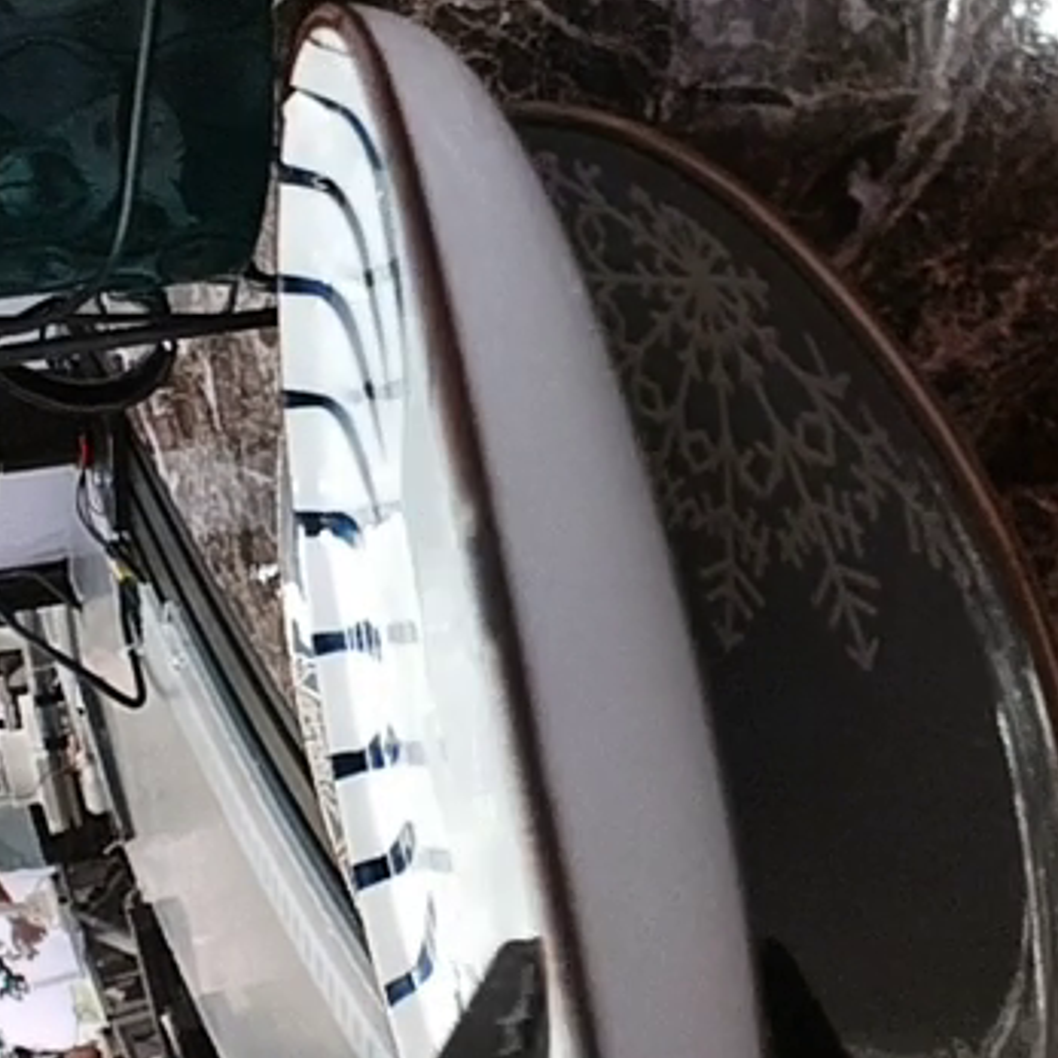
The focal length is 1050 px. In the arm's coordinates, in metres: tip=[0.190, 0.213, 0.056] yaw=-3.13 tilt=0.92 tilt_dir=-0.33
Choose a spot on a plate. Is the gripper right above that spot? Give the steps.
Plate: pixel (907, 779)
Going straight down, the gripper lands at: (853, 871)
Gap right in the image ≈ 0.004 m
Gap up in the image ≈ 0.013 m
Image right, in the arm's axes = (cos(yaw), sin(yaw)) = (cos(-3.13), sin(-3.13)) = (-1.000, -0.012)
Image up, in the arm's axes = (-sin(yaw), cos(yaw)) = (0.012, -1.000)
Move = gap right × image right + gap up × image up = 0.004 × (-1.000, -0.012) + 0.013 × (0.012, -1.000) = (-0.004, -0.013) m
Goal = tip + move = (0.190, 0.213) + (-0.004, -0.013) = (0.186, 0.200) m
Length of the move = √((-0.004)² + (-0.013)²) = 0.014 m
Lined up (within 0.02 m)? 0.014 < 0.02, so yes
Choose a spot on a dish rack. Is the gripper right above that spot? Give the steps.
Dish rack: pixel (108, 346)
Going straight down, the gripper lands at: (853, 871)
Gap right in the image ≈ -0.175 m
Gap up in the image ≈ 0.056 m
Image right, in the arm's axes = (cos(yaw), sin(yaw)) = (cos(-3.13), sin(-3.13)) = (-1.000, -0.012)
Image up, in the arm's axes = (-sin(yaw), cos(yaw)) = (0.012, -1.000)
Move = gap right × image right + gap up × image up = -0.175 × (-1.000, -0.012) + 0.056 × (0.012, -1.000) = (0.176, -0.054) m
Goal = tip + move = (0.190, 0.213) + (0.176, -0.054) = (0.366, 0.159) m
Length of the move = √(0.176² + (-0.054)²) = 0.184 m
Lined up (within 0.02 m)? 0.184 ≥ 0.02, so no
